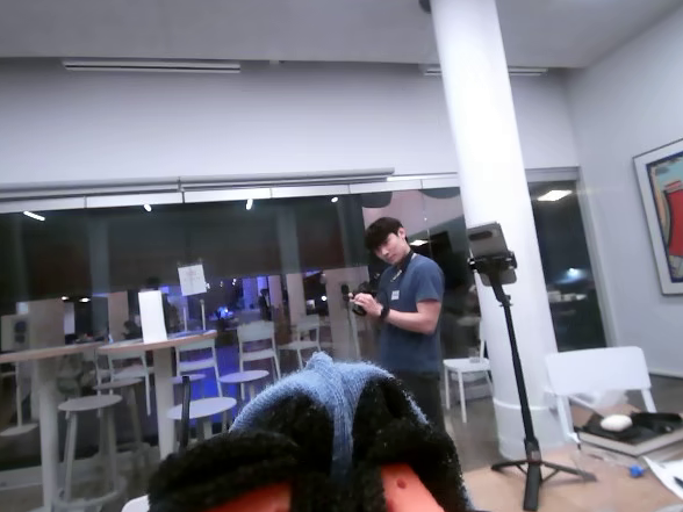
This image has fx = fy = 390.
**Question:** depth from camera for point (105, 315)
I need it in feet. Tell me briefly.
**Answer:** Roughly 10.4ft.

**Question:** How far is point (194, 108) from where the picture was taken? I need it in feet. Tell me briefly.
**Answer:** Approximately 11.0ft.

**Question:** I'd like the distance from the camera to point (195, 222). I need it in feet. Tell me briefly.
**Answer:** Its depth is about 11.5ft.

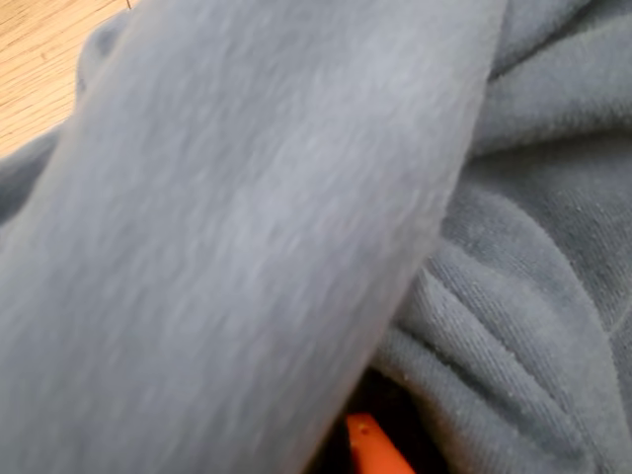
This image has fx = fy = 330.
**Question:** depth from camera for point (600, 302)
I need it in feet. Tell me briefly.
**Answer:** Roughly 0.3ft.

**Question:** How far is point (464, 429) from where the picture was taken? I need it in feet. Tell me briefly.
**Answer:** Approximately 0.2ft.

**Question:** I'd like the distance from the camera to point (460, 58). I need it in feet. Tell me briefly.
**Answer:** Its depth is about 0.2ft.

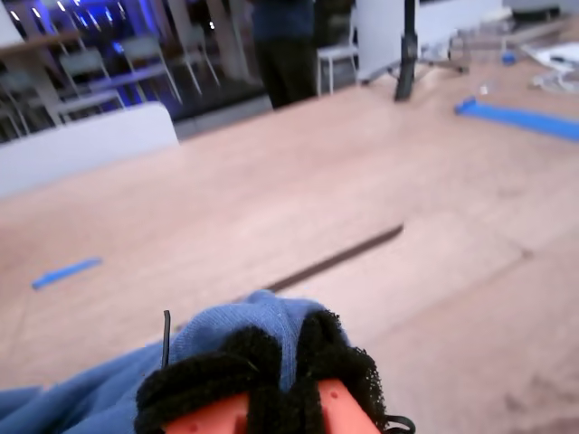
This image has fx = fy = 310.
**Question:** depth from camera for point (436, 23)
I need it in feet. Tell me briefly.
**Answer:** Roughly 4.8ft.

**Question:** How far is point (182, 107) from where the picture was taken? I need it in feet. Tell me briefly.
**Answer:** Approximately 10.5ft.

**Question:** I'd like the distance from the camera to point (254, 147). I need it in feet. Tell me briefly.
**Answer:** Its depth is about 1.8ft.

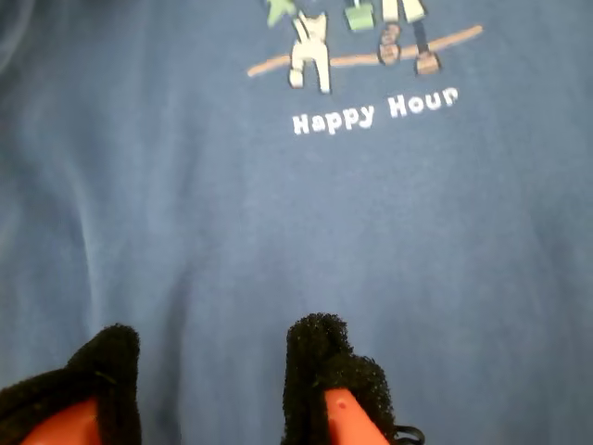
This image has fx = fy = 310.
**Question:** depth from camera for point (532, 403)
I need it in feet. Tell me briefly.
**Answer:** Roughly 0.4ft.

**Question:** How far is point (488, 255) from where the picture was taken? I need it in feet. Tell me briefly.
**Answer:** Approximately 0.5ft.

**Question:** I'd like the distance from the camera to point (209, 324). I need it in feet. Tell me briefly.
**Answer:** Its depth is about 0.5ft.

